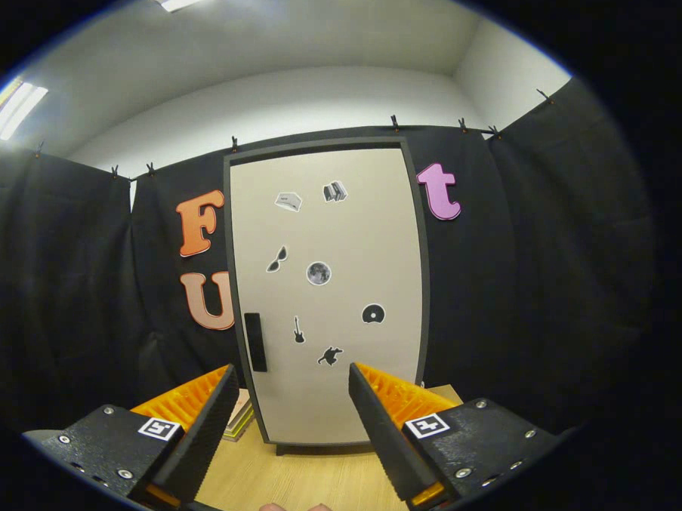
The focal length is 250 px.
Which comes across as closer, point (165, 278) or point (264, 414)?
point (264, 414)

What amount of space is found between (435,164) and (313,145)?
0.759 m

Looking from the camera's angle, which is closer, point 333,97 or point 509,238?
point 509,238

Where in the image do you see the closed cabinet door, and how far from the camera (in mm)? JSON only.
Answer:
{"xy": [328, 293], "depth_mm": 430}

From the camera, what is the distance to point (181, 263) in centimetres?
94.4

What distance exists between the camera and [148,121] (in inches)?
52.79

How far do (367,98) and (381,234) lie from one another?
143.1 cm

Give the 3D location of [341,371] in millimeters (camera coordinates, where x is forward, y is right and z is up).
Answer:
(430, 10, -256)

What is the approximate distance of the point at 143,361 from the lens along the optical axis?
775 millimetres

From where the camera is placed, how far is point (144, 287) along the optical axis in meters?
0.912

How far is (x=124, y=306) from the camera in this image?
0.799 meters

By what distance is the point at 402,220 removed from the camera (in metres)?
0.436

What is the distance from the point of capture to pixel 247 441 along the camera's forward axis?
538mm

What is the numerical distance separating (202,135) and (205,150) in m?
0.357

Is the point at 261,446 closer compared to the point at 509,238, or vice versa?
the point at 261,446

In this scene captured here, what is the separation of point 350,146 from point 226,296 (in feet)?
2.661

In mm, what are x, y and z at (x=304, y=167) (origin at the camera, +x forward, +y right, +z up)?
(438, -63, 192)

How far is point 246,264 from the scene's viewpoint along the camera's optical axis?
42.8cm
